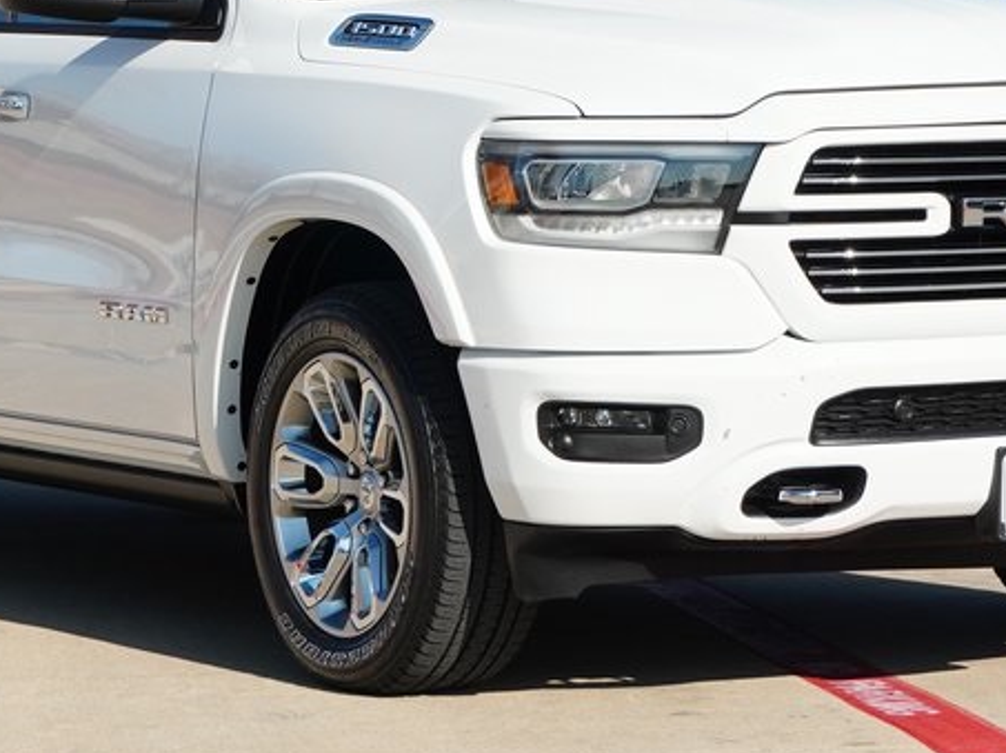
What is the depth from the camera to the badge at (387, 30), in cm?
915.4
